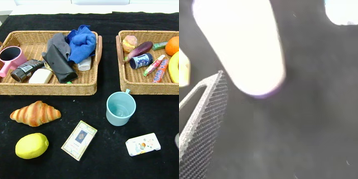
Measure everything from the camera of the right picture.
### From where the camera stands, is the purple roll at (240, 36) or the spot at (312, 137) closer? Tell me briefly.
The purple roll at (240, 36) is closer to the camera.

### Estimate the camera's range to the spot at (278, 77). Use centimetres. Round it. Tell me briefly.
The spot at (278, 77) sits about 30 cm away.

### Please report the distance between the lens and the spot at (267, 118). Use centimetres. Round it. Tell me briefly.
Approximately 31 cm.

### how far away is the spot at (299, 153) from the camera in this shot
Use centimetres. Round it. Tell me briefly.
The depth is 28 cm.

### i need the depth for the spot at (299, 151)
Use centimetres. Round it. Tell me briefly.
Maybe 28 cm.

### Where along the depth axis is the spot at (212, 70), counting from the camera (centimetres)? Round it. Tell me briefly.
I'd estimate 36 cm.

### Find the depth of the spot at (186, 31). Use centimetres. Round it. Tell me briefly.
41 cm from the camera.

### Q: distance between the spot at (186, 31) and the spot at (278, 77) (centimetres)? Round it. Tell me briefly.
18 cm

